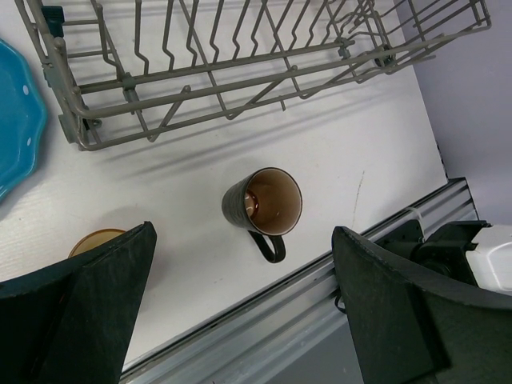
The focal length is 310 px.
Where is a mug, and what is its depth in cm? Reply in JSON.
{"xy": [262, 204], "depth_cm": 38.2}
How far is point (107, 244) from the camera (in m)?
0.12
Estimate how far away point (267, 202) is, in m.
0.37
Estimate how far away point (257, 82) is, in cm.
21.7
